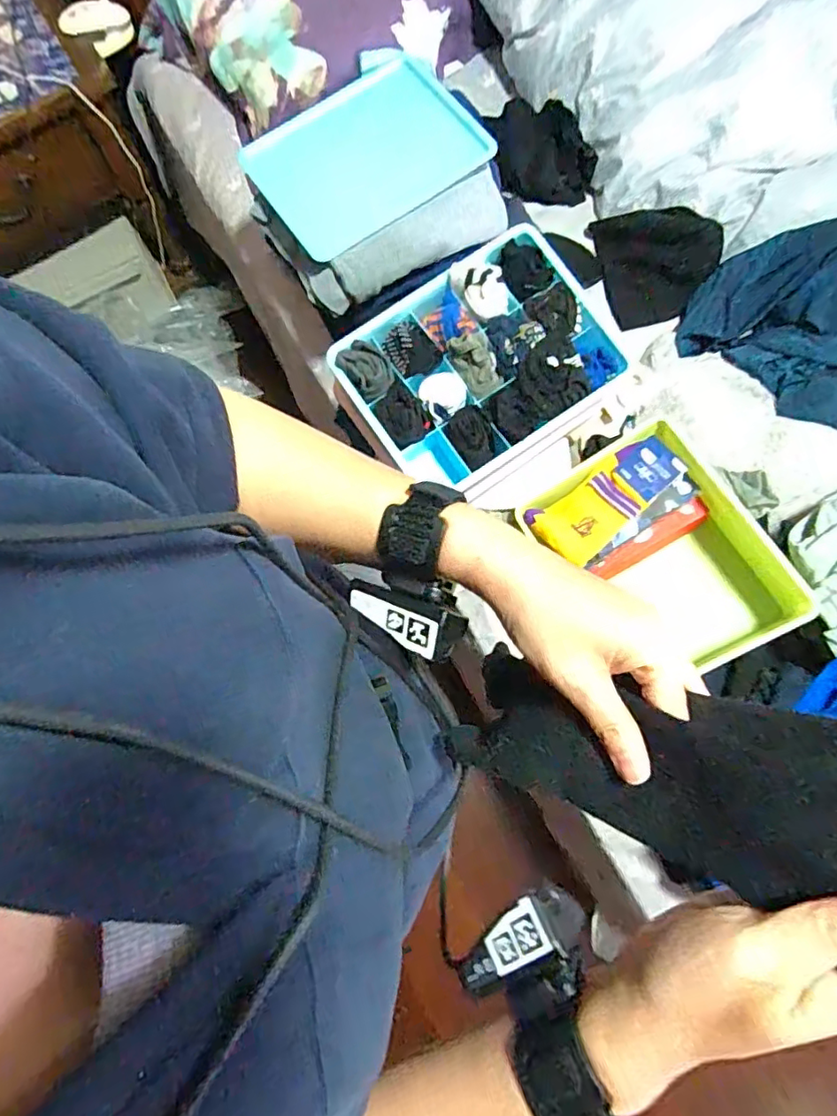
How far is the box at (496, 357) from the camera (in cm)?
71.4
